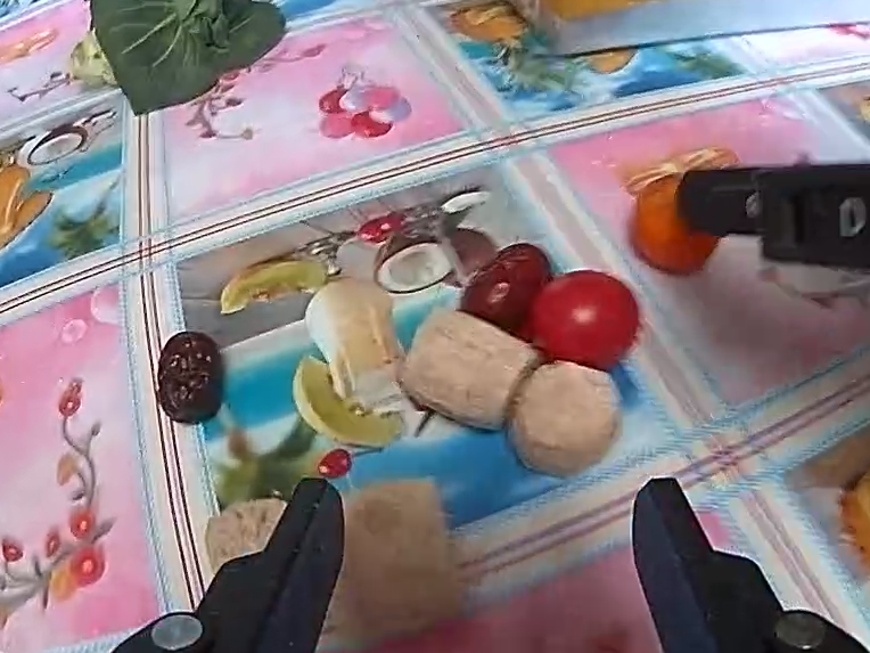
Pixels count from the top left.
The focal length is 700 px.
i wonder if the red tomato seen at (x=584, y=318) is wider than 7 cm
No
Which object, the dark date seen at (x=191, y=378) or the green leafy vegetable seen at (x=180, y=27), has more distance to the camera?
The green leafy vegetable sits farther back.
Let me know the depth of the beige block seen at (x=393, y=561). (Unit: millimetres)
137 mm or so.
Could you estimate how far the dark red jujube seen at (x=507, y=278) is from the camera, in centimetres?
The camera is 20.0 cm from the dark red jujube seen at (x=507, y=278).
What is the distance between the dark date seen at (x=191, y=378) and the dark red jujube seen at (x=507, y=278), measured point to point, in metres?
Looks like 0.095 m.
